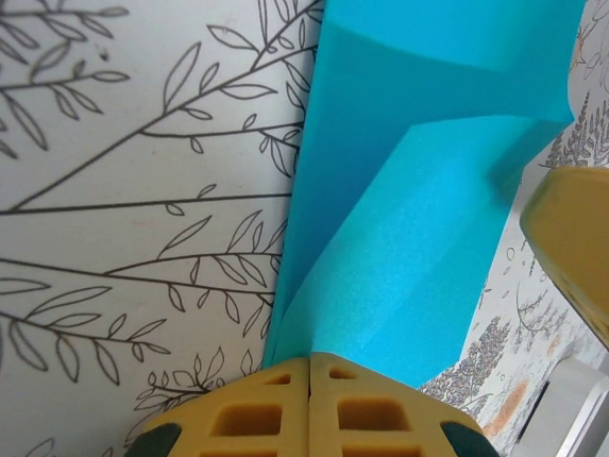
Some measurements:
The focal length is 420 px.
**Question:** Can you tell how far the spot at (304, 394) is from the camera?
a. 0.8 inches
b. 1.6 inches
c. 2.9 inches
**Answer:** c. 2.9 inches

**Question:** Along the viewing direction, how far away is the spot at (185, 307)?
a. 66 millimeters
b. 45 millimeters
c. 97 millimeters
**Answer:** a. 66 millimeters

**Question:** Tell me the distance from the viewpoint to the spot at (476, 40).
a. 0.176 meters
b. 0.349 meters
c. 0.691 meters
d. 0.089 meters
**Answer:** d. 0.089 meters

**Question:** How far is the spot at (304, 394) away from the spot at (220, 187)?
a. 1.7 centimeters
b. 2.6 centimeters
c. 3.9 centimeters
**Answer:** c. 3.9 centimeters

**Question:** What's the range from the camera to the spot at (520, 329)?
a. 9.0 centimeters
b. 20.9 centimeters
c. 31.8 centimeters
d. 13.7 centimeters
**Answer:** b. 20.9 centimeters

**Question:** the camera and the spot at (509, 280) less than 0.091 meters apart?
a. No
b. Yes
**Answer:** a. No

